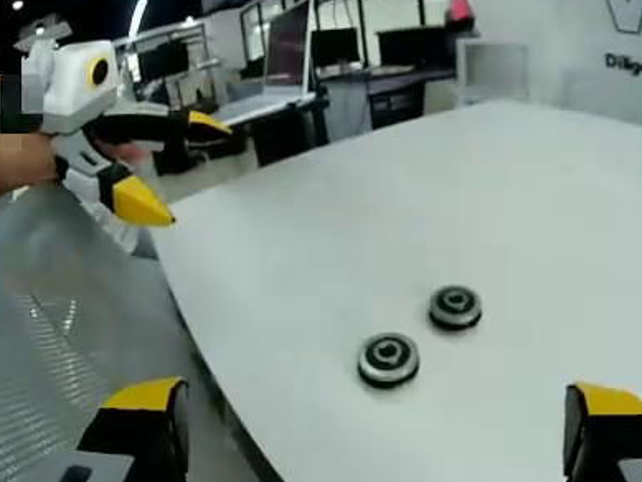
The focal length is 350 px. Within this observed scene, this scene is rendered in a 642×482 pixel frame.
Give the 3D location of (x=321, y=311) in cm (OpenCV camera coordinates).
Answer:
(-0.1, 6.2, 30.7)

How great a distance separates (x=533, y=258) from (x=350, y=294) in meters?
0.192

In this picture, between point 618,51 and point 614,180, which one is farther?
point 618,51

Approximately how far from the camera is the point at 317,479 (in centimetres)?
17.4

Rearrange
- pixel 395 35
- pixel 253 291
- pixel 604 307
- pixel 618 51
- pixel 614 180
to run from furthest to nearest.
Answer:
pixel 395 35 > pixel 618 51 > pixel 614 180 > pixel 253 291 > pixel 604 307

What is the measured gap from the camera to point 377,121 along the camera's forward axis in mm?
2220

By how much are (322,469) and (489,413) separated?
0.110 meters

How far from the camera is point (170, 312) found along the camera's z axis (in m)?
0.350

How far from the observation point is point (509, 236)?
35.2cm

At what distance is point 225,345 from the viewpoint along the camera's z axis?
0.287 m

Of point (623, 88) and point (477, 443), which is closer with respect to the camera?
point (477, 443)

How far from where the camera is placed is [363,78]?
6.854ft

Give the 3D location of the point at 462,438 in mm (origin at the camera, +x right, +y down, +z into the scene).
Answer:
(81, 124, 177)

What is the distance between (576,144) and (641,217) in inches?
13.75

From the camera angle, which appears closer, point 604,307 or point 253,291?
point 604,307

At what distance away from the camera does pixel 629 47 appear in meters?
1.349

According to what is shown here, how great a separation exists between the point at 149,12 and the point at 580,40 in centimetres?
491.3

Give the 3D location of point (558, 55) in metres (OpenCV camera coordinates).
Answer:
(1.593, -1.271, 1.727)

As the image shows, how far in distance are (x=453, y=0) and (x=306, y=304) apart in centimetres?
256.8

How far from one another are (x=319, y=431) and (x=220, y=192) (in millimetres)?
501

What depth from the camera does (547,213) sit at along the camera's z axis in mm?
377

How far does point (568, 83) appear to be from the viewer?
0.922 meters

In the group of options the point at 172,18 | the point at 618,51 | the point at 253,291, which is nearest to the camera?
the point at 253,291
